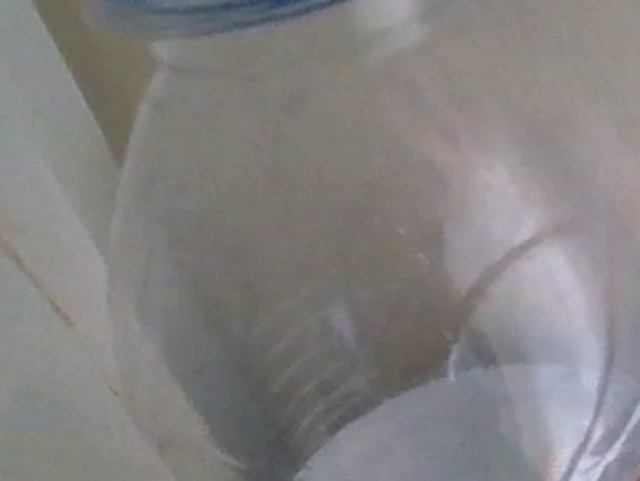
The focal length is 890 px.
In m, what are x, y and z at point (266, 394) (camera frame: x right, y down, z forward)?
(-0.006, 0.017, 0.097)

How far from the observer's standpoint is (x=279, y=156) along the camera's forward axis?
0.099m

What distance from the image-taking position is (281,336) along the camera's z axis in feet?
0.318

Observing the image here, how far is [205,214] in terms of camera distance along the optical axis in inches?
3.99

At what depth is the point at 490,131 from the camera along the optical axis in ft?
0.320

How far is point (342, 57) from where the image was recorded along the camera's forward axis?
98 mm

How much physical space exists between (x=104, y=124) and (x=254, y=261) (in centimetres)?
2.6

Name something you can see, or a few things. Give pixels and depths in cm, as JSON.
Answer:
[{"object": "bottle", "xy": [398, 351], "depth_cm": 9.3}]

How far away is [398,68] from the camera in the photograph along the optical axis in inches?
3.84

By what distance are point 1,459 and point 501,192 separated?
2.31 inches

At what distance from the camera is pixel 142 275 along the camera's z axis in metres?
0.104

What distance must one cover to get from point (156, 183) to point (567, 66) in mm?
49

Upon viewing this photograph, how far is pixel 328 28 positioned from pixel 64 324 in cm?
4.3

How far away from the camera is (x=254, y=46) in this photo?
10.0 centimetres

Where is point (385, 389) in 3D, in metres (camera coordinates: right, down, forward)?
(0.007, 0.016, 0.092)
